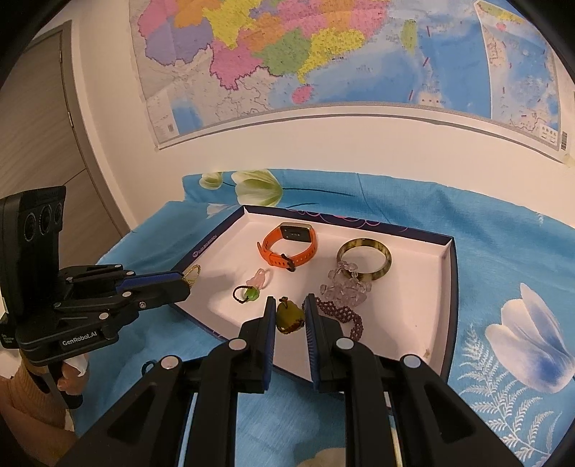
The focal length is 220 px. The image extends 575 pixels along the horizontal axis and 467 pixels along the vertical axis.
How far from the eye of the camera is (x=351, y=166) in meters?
0.317

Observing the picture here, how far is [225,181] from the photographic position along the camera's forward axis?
1.483 feet

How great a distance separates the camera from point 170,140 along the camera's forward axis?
49.2cm

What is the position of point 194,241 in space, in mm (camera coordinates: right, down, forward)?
(-150, -11, 330)

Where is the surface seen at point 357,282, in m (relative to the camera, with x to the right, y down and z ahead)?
(0.065, 0.032, 0.200)

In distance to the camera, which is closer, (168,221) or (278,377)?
(278,377)

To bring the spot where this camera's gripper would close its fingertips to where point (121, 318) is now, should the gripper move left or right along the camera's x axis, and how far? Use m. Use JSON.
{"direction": "left", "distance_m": 0.106}

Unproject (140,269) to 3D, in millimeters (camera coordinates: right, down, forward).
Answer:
(-244, 35, 303)

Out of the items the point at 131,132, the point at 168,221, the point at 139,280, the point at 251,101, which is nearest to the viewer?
the point at 139,280

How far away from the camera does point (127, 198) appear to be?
3.231 ft

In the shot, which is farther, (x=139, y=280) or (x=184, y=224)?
(x=184, y=224)

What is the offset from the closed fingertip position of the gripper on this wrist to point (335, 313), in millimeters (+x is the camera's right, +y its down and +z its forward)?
(41, 22, 61)

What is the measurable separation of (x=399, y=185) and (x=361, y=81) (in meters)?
0.157

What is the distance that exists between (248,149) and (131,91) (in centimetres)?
52.9

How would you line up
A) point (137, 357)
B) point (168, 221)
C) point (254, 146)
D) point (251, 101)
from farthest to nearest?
point (168, 221) > point (254, 146) > point (251, 101) > point (137, 357)

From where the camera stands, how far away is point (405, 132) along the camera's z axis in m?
0.240

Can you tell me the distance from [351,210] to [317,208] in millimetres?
59

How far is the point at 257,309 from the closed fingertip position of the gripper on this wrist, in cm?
9.6

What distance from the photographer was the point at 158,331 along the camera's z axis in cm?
21.2

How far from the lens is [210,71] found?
0.998 ft

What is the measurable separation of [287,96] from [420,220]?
277 millimetres

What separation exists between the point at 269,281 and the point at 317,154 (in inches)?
8.72

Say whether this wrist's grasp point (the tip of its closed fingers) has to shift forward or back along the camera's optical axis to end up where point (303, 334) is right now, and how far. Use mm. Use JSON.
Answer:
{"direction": "forward", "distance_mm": 56}

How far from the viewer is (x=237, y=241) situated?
1.023 ft

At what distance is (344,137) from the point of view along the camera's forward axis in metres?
0.292

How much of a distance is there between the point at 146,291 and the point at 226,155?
0.379m
